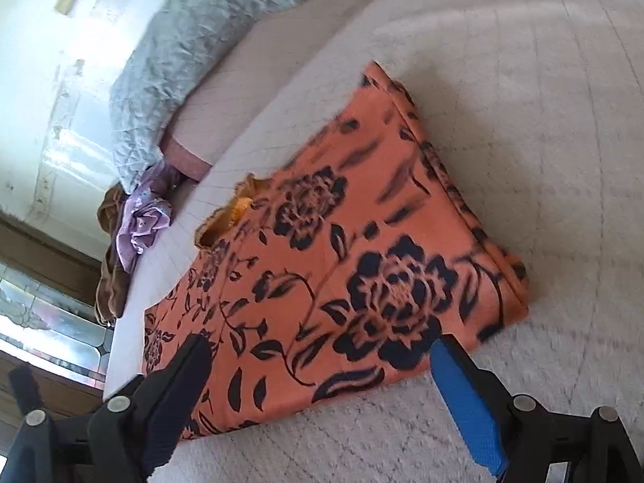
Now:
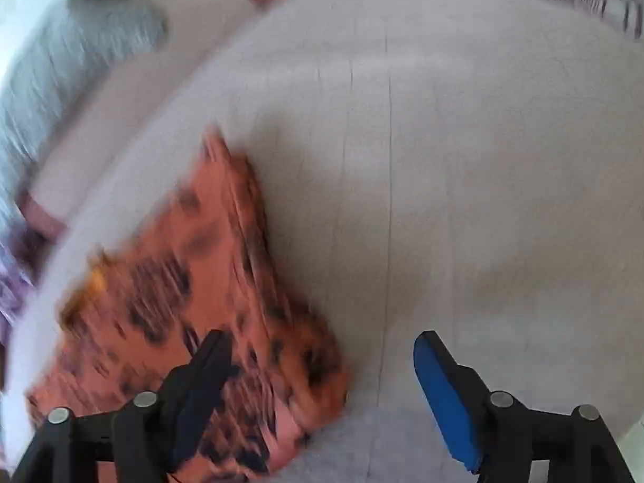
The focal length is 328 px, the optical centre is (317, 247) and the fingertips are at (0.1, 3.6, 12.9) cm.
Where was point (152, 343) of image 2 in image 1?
[297, 247]
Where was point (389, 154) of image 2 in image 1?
[538, 89]
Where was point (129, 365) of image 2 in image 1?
[267, 271]
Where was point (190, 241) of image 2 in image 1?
[349, 155]
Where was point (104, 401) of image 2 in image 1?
[233, 307]
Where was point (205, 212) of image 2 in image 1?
[366, 129]
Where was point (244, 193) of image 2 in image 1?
[408, 111]
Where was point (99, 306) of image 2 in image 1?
[242, 223]
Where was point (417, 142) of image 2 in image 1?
[562, 79]
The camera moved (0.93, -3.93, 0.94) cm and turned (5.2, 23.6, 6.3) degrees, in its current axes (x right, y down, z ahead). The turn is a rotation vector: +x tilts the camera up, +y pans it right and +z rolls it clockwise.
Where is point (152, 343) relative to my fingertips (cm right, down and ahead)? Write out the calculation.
In image 1: (297, 247)
Lens distortion: too large to triangulate
Estimated depth ~ 21.4 cm
Right of the camera ~ -12.3 cm
Down from the camera ~ 7.1 cm
From the fingertips = (right, down, depth) - fingertips = (-12.3, 7.1, 21.4) - (0.1, 3.6, 12.9) = (-12.4, 3.5, 8.5) cm
Between the fingers? no
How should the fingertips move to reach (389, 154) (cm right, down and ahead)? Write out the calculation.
In image 1: (538, 89)
Lens distortion: too large to triangulate
Estimated depth ~ 20.5 cm
Right of the camera ~ 4.7 cm
Down from the camera ~ -6.1 cm
From the fingertips = (right, down, depth) - fingertips = (4.7, -6.1, 20.5) - (0.1, 3.6, 12.9) = (4.6, -9.7, 7.6) cm
Between the fingers? no
